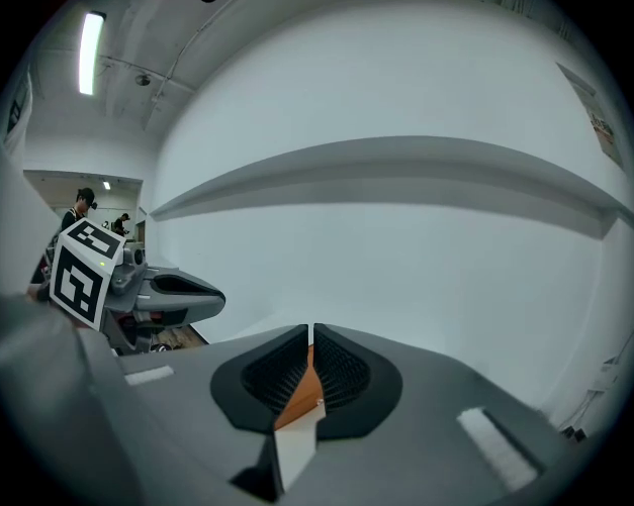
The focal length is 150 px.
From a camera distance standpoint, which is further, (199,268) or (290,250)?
(199,268)

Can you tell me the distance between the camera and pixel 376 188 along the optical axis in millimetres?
502

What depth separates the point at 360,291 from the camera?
1.810ft

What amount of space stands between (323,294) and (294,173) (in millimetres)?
553

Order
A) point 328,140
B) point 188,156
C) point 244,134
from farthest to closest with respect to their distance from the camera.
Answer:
point 188,156 > point 244,134 > point 328,140

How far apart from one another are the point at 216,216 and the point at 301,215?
2.350ft

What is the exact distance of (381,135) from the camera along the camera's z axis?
0.335 m

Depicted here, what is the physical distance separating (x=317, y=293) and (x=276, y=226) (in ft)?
1.189

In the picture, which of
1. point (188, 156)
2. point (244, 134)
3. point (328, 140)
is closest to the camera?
point (328, 140)

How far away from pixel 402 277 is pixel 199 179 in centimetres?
122.6

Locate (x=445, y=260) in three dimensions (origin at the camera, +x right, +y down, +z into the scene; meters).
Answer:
(0.419, 0.024, 0.413)

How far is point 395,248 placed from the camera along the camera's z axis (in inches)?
19.20

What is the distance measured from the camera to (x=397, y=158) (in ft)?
1.428

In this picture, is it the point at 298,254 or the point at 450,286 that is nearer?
the point at 450,286

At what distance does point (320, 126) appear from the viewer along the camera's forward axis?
16.08 inches

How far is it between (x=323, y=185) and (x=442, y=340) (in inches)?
29.66

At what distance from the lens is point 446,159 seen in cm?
36.2

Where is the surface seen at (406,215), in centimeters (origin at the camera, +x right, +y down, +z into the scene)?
(30.3, -12.5, 46.4)

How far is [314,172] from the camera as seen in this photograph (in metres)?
0.603

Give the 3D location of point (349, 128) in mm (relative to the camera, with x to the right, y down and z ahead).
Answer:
(96, -364, 369)

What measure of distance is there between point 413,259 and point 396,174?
0.299m

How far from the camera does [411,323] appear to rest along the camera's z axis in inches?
18.53

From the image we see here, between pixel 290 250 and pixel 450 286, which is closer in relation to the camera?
pixel 450 286
